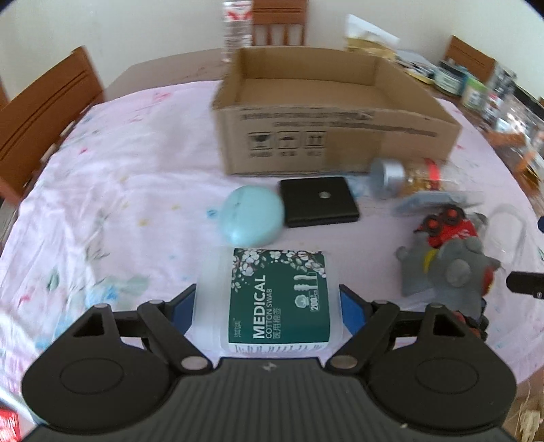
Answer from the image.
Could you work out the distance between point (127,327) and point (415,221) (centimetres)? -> 24.3
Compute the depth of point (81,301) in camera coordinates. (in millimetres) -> 164
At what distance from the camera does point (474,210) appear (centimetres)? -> 22.6
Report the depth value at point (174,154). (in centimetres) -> 26.7
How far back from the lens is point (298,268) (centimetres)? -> 13.6
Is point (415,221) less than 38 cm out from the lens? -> yes
